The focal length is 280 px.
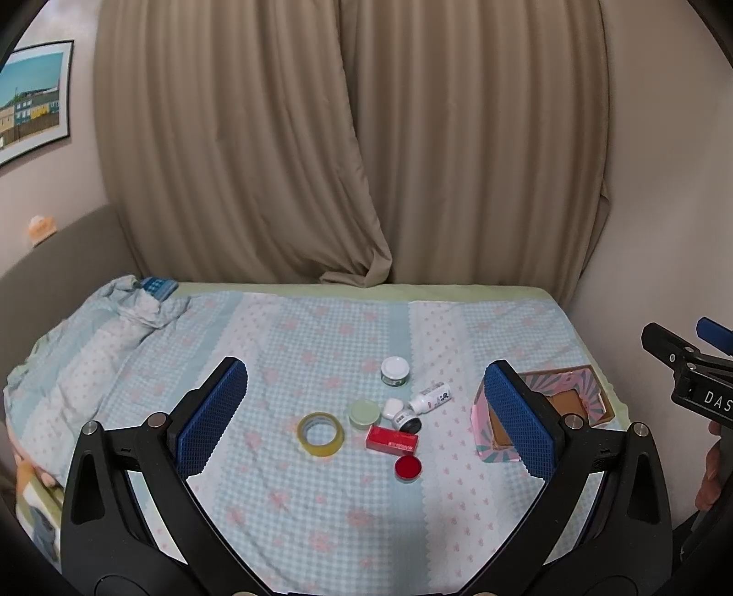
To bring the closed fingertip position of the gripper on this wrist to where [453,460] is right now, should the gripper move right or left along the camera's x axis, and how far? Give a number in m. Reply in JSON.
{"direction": "right", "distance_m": 0.192}

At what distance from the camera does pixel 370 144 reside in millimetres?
827

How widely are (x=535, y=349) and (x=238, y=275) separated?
1.133m

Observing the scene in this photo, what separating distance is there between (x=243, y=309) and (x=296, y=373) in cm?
36.3

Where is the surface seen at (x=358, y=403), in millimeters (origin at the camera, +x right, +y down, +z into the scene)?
(-21, 287, 634)

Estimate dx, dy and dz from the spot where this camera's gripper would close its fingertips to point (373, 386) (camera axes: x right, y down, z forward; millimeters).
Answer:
(17, 233, 570)

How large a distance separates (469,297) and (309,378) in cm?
64.7

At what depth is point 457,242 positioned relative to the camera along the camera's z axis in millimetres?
1004

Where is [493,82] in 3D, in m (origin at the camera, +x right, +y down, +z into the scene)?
(0.431, -0.685, 0.706)

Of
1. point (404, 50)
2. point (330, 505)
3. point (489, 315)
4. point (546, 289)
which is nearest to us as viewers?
point (330, 505)

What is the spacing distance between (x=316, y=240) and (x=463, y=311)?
0.573 m

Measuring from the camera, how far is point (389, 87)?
2.463ft

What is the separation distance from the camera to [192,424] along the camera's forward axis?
0.068m

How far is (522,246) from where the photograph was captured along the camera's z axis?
40.74 inches

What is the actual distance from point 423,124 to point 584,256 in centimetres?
80.2

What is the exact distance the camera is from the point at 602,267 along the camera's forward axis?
81.2cm

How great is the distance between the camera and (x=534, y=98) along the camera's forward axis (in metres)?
0.699

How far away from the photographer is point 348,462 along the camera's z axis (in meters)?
0.520

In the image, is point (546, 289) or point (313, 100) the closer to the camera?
point (313, 100)

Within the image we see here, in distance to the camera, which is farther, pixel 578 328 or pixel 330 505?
pixel 578 328

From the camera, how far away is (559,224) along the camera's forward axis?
90.1 centimetres

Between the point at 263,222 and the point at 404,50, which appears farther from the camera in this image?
the point at 263,222

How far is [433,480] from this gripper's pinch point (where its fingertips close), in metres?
0.531

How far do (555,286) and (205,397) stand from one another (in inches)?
51.16

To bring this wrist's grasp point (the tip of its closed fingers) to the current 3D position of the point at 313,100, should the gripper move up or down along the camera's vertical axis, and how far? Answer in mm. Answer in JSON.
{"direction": "up", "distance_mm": 604}

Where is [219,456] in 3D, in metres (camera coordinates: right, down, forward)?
(-0.341, 0.401, 0.497)

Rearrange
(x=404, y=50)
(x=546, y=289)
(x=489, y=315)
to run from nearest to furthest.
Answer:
(x=404, y=50)
(x=489, y=315)
(x=546, y=289)
